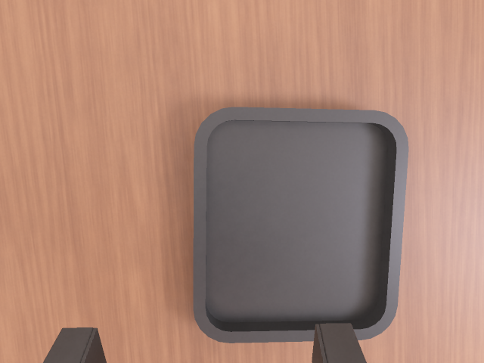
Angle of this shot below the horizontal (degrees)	81
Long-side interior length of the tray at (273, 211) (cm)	9
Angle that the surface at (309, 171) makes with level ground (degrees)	0
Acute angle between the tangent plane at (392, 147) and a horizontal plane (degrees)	89
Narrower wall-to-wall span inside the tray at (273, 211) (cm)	8
